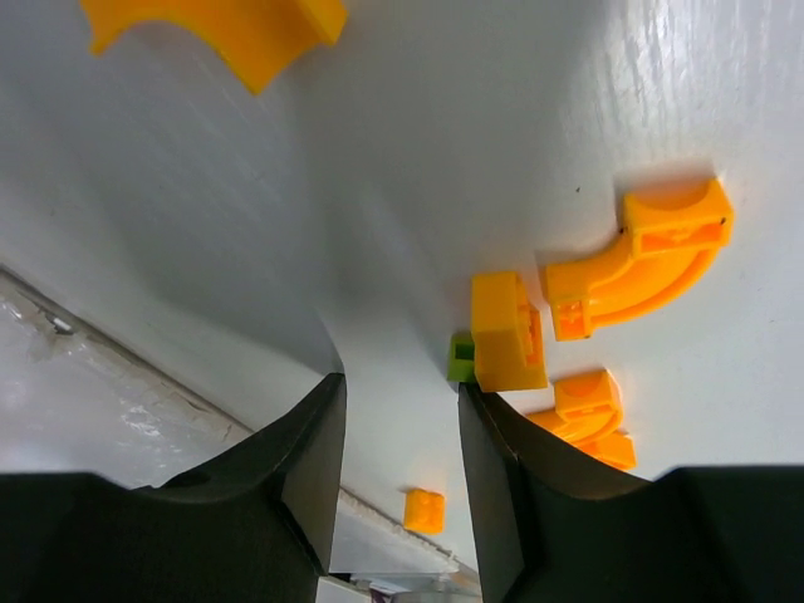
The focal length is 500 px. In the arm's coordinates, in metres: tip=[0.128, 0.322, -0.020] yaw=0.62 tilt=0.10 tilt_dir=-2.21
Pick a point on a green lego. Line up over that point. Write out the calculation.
Green lego: pixel (460, 358)
Going straight down, the gripper lands at: (401, 377)
Offset right in the picture ≈ 0.016 m
Offset up in the picture ≈ 0.018 m
Picture right, in the arm's axes = (cos(yaw), sin(yaw)) = (cos(0.62), sin(0.62)) = (0.814, 0.581)
Picture up, in the arm's axes = (-sin(yaw), cos(yaw)) = (-0.581, 0.814)
Move = offset right × picture right + offset up × picture up = 0.016 × (0.814, 0.581) + 0.018 × (-0.581, 0.814) = (0.003, 0.024) m
New position = tip + move = (0.128, 0.322) + (0.003, 0.024) = (0.131, 0.346) m
Length of the move = √(0.003² + 0.024²) = 0.024 m
Lined up before moving (within 0.02 m)? 0.024 ≥ 0.02, so no
